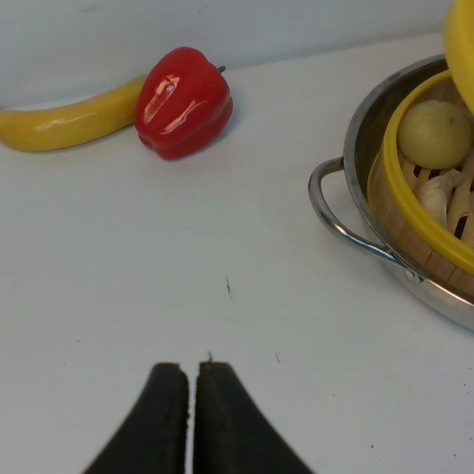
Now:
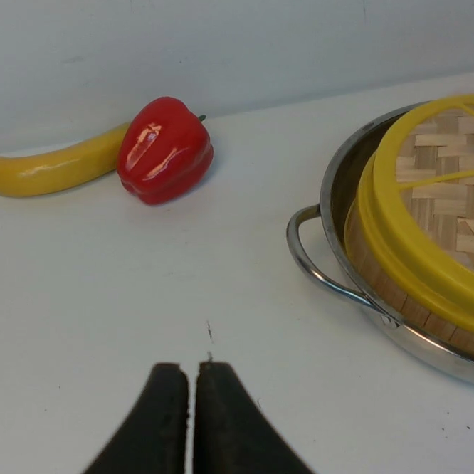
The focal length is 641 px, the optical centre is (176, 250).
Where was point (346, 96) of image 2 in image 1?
[371, 46]
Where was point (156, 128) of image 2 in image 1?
[175, 80]
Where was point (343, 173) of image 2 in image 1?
[367, 124]
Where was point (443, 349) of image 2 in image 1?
[467, 303]
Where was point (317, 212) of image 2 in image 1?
[341, 165]
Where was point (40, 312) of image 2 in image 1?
[59, 267]
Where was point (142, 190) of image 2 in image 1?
[160, 144]
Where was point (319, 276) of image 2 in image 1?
[341, 230]
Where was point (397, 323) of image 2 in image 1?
[421, 278]
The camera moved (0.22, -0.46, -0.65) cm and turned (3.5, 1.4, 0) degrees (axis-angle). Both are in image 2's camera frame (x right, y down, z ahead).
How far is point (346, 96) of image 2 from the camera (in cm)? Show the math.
In image 1: (371, 46)
Lens distortion: small
Corrected for the turn = (371, 46) rotated by (-3.5, -1.4, 0) degrees = (351, 90)
Parallax in y = 90 − 96 = -6 px, too small to triangulate
Depth ≈ 67.9 cm
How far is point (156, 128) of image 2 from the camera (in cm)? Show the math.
In image 1: (175, 80)
Lens distortion: small
Corrected for the turn = (175, 80) rotated by (-3.5, -1.4, 0) degrees = (159, 121)
Parallax in y = 121 − 128 = -7 px, too small to triangulate
Depth ≈ 55.0 cm
